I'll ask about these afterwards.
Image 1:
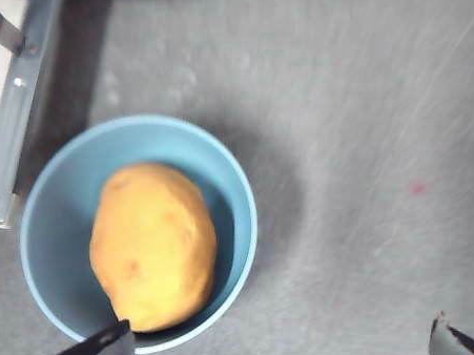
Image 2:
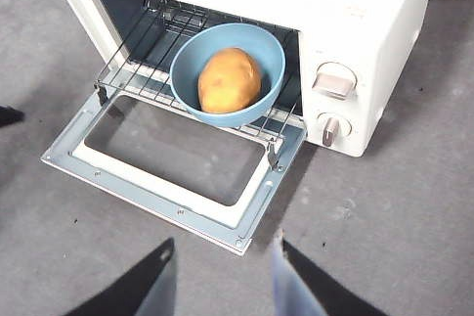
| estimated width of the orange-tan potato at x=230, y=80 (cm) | 6.9 |
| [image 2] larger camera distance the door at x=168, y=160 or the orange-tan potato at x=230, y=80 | door |
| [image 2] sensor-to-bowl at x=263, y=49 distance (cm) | 46.5 |
